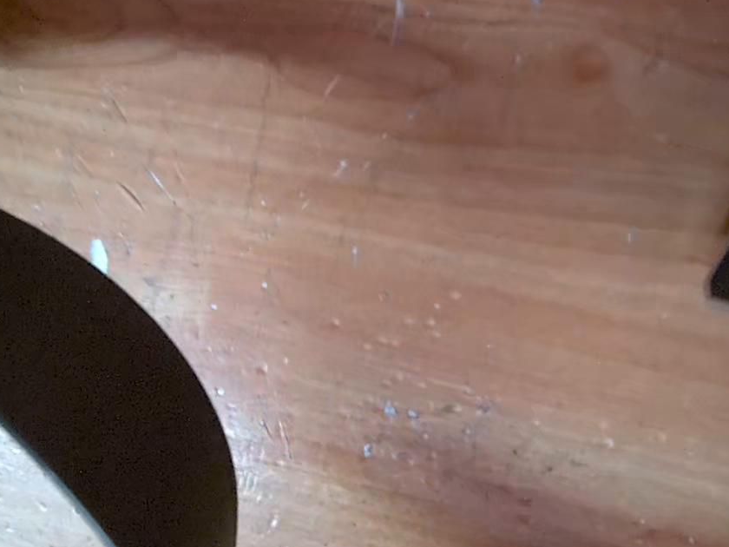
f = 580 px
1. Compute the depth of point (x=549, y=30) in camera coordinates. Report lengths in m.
Maybe 0.162m.
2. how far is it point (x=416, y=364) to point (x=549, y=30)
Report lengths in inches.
About 3.3in.
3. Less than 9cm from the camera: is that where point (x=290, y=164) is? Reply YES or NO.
NO
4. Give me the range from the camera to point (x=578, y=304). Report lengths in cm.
17.9cm or so.
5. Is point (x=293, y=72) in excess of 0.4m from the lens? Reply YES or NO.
NO
